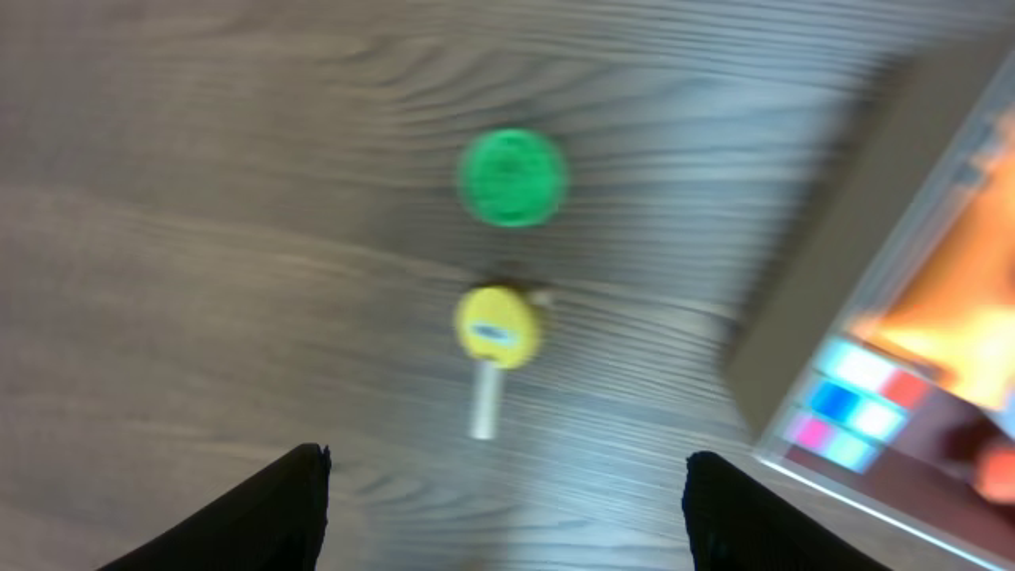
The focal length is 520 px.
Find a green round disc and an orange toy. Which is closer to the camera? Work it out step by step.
Green round disc: pixel (513, 168), depth ≈ 27.3 cm
Orange toy: pixel (946, 327), depth ≈ 22.6 cm
Compare the depths: 22.6 < 27.3
Closer to the camera: orange toy
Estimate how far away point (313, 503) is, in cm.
8.9
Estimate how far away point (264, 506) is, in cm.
7.2
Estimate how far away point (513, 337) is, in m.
0.300
